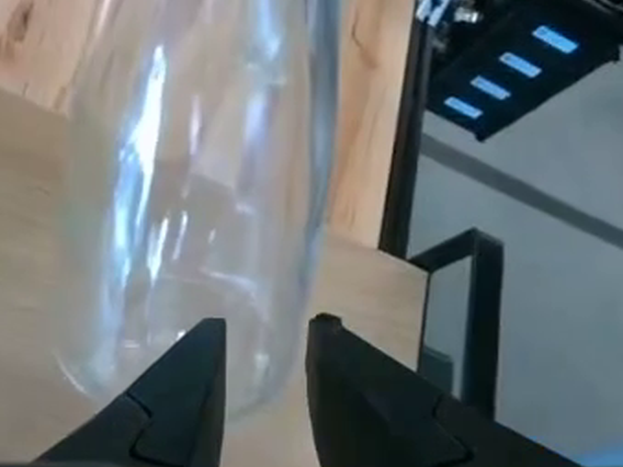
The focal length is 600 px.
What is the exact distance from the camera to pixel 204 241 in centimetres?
18.9

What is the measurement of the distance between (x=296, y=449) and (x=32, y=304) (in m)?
0.09

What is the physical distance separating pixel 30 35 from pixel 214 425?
1.122ft

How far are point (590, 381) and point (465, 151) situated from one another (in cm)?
68.2

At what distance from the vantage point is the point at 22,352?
0.15m

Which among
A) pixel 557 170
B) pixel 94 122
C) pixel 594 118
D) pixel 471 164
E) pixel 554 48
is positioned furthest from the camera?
pixel 594 118

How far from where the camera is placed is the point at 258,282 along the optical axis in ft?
0.63

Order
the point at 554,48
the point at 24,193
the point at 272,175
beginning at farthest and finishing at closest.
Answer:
the point at 554,48 > the point at 272,175 > the point at 24,193

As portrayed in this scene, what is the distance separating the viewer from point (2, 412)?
143 mm

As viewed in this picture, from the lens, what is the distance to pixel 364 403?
0.08m

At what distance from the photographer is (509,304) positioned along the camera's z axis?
1615mm

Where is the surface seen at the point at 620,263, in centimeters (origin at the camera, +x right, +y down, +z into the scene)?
(88.5, 9.0, 188.7)

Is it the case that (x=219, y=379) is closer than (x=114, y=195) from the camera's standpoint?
Yes

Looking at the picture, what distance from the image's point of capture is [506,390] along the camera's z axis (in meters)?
1.51

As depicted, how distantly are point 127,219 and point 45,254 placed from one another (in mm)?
28

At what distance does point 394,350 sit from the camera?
0.21 meters

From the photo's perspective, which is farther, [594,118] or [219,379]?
[594,118]

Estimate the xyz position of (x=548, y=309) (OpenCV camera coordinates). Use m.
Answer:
(0.612, 0.202, 1.676)

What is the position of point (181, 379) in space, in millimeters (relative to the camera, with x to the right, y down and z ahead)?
(-17, 19, 75)

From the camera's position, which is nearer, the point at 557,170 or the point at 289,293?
the point at 289,293

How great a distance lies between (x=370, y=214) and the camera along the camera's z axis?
418mm
